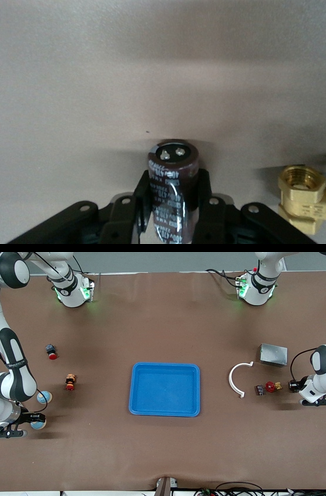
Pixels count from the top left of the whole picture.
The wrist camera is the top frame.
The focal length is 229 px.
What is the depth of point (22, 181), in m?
0.170
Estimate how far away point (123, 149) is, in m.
0.155
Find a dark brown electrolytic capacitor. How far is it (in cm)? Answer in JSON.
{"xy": [171, 188], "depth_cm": 12.9}
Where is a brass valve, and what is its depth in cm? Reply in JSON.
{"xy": [308, 195], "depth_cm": 12.9}
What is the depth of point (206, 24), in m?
0.123
